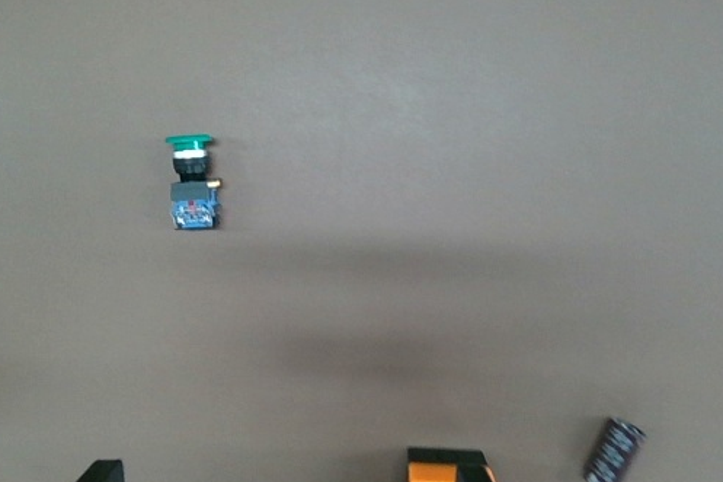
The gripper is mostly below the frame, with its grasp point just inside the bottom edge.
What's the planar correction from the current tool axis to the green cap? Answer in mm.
109 mm to the left; 130 mm up.

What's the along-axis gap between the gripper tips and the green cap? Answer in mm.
Approx. 312 mm.

